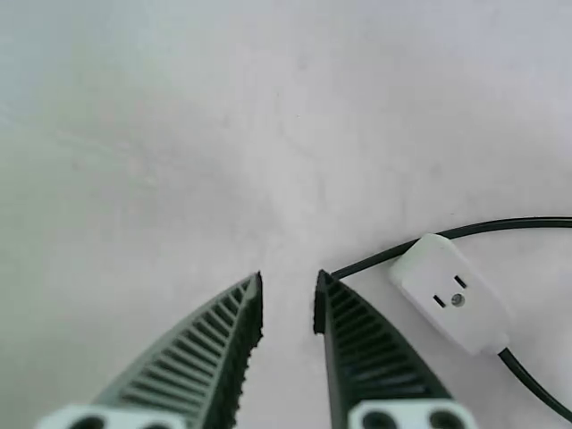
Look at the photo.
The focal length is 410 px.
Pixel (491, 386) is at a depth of 17.7 centimetres.
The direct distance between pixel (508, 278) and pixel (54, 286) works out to 19.5 centimetres.
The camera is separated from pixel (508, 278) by 17.6 centimetres.
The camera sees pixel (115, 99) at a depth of 17.6 centimetres.
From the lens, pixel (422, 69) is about 17.4 centimetres away.
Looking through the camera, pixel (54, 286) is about 17.4 centimetres away.
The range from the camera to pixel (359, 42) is 17.5 centimetres.
